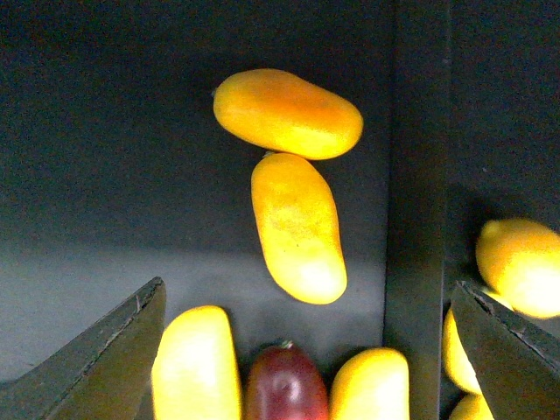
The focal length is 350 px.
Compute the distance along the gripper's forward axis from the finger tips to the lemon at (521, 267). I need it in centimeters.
12.8 cm ahead.
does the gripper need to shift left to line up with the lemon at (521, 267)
No.
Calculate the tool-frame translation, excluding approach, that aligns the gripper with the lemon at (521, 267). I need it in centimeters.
It's 17.1 cm to the right and 9.4 cm down in the gripper's frame.
